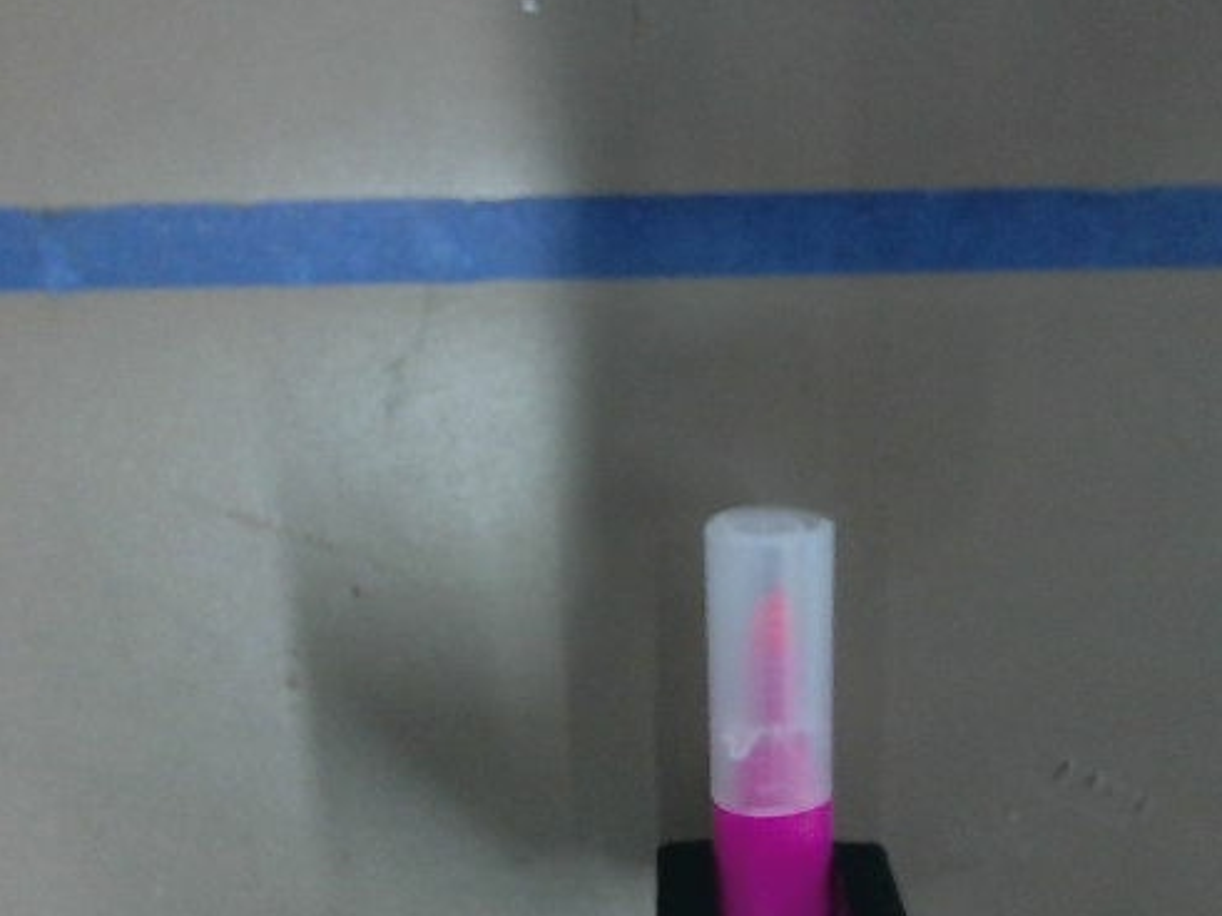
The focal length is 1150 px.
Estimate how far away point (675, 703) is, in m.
0.156
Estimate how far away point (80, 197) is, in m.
0.137
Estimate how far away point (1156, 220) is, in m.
0.145
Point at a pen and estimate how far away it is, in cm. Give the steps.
Location: (770, 558)
Endpoints: (715, 801), (830, 801)
Size in the image = 830 - 715 = 115 px
Real size: about 1.4 cm
Depth = focal length * real size / size in the image = 1150 * 1.4 / 115 = 14.0 cm
